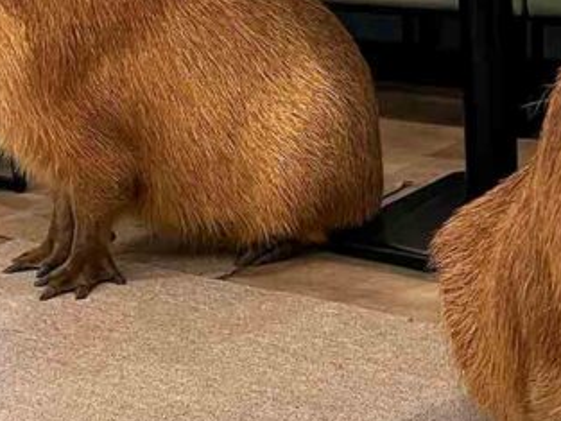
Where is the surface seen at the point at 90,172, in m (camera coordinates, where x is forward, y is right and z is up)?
(2.87, -0.38, 0.08)

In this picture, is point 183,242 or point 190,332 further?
point 183,242

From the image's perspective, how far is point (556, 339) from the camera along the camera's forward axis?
155 centimetres

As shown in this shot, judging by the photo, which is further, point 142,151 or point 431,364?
point 142,151

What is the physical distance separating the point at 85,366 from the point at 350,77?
0.91m

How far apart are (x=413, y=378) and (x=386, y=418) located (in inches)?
5.8

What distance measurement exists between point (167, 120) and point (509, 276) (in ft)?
4.41

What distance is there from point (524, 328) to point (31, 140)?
1.49 metres

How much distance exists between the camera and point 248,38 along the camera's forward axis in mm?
2960

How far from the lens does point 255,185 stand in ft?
9.61

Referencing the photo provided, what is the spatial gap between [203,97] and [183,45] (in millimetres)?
115

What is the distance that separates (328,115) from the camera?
2.97 meters

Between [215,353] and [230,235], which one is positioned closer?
[215,353]

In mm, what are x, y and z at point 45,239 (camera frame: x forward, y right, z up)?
(3156, -517, -64)

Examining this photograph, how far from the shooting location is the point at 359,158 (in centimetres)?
303

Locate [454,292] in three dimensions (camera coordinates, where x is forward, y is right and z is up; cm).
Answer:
(194, 24, -11)

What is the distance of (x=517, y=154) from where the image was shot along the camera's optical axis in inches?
127

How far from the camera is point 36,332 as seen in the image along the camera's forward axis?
2.70 meters

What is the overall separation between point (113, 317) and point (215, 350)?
289 mm

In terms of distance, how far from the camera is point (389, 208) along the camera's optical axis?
10.5ft

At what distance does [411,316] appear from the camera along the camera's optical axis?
2.65 meters
